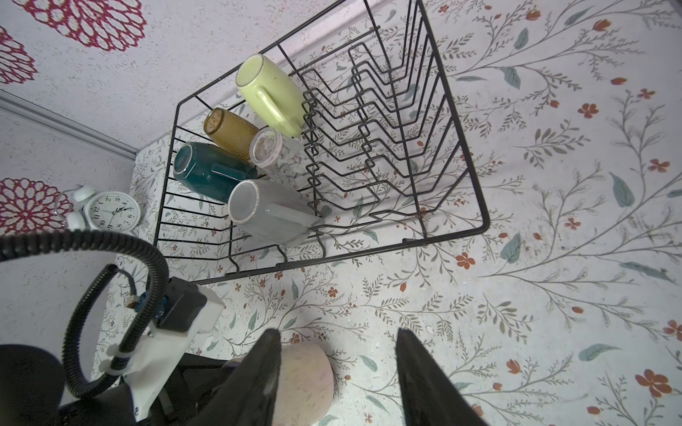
**Suppose the gripper extends 50 centimeters forward. Do the fingertips end up short of the point level with the amber tumbler?**
No.

**Measured directly from the gripper's fingertips, is the lime-green mug more than 30 centimeters away?**
Yes.

**Down or up — which way should the gripper shift in the frame to retreat from the amber tumbler?**
Down.

